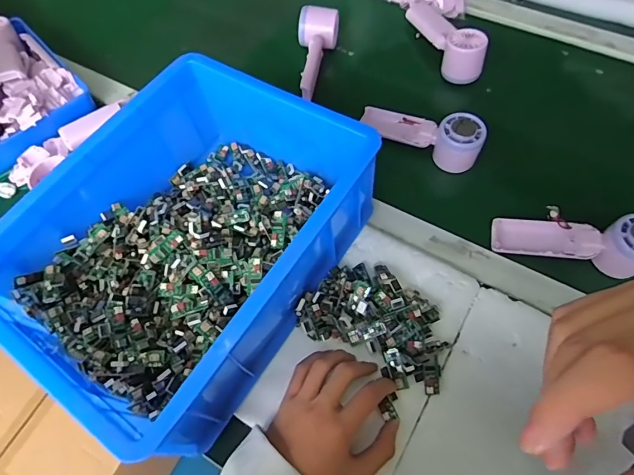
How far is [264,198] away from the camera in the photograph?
0.487m

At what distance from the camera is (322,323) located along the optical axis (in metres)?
0.423

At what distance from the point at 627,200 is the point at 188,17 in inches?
34.15

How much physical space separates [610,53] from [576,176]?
9.99 inches

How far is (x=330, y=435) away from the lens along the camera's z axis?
13.83 inches

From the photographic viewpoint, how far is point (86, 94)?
580mm

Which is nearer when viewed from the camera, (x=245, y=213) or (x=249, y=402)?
(x=249, y=402)

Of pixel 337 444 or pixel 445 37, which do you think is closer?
pixel 337 444

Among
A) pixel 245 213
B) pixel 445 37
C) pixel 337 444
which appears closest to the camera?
pixel 337 444

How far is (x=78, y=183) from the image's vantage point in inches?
16.91

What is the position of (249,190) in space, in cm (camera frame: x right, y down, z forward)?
(-8.3, -5.7, 50.9)

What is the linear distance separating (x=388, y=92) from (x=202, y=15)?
0.344 meters

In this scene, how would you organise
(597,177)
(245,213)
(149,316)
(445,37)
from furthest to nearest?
(597,177) → (445,37) → (245,213) → (149,316)

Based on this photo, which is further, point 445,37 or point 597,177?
point 597,177

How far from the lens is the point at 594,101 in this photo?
716 mm

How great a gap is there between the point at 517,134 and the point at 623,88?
0.181 metres

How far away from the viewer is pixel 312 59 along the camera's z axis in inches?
23.45

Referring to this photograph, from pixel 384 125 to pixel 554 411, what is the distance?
0.465 metres

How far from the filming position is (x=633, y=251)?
0.433 m

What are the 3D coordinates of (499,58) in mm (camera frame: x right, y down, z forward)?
(316, -312, 728)

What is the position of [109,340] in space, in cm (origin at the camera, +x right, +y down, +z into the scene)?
(-18.7, 9.3, 37.4)

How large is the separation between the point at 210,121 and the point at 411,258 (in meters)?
0.312

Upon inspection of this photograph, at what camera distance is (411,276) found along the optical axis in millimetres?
466
